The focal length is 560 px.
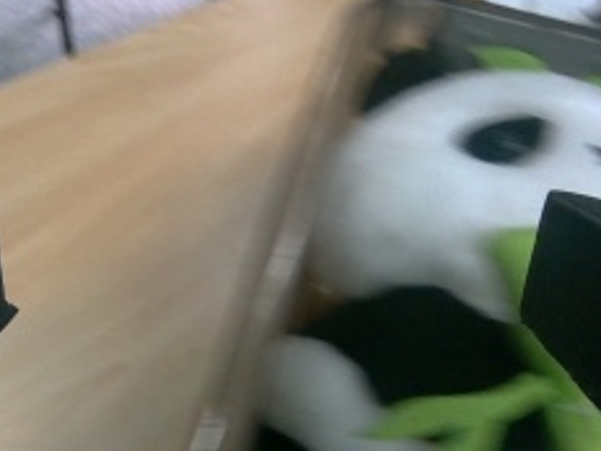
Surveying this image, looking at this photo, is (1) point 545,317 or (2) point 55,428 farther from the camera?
(2) point 55,428

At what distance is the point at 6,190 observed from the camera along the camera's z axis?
11.11 inches

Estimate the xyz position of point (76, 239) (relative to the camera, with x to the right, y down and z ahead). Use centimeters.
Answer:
(-11.4, 0.8, 27.5)

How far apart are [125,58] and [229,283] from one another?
17.9cm

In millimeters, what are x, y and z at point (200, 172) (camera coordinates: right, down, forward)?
(-57, -30, 313)

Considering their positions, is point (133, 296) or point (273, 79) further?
point (273, 79)

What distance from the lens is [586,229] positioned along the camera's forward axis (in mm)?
89

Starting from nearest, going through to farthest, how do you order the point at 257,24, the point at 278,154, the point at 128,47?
the point at 278,154, the point at 128,47, the point at 257,24

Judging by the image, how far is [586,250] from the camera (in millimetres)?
89

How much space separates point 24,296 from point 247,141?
0.498 ft

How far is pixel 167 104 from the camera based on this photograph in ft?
1.11

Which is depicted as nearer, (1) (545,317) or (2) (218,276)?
(1) (545,317)

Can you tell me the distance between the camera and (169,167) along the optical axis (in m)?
0.31

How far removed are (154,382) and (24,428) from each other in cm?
5.6

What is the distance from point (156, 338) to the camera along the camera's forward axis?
0.836ft

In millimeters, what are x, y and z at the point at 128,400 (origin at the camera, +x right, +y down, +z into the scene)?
(-74, 75, 237)

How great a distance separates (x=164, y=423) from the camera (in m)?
0.23

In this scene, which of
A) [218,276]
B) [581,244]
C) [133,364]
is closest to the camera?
[581,244]

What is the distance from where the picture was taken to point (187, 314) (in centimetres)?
26.4

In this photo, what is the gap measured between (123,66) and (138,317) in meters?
0.18

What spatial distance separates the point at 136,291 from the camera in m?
0.27

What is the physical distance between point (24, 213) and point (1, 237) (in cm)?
1.7

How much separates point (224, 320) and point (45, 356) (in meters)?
0.08
